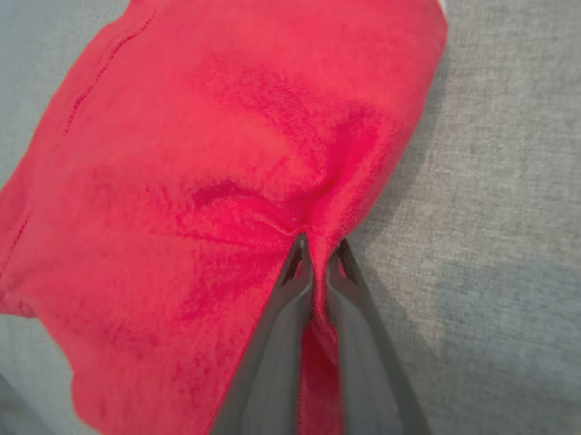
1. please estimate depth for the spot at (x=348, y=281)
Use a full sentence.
Relative to the camera, the spot at (x=348, y=281) sits at a depth of 0.081 m.
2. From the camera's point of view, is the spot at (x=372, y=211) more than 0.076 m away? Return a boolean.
True
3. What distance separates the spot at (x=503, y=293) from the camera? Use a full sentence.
The photo places the spot at (x=503, y=293) at a depth of 0.081 m.
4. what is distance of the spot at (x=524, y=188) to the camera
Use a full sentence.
From the viewpoint of this photo, the spot at (x=524, y=188) is 0.083 m away.
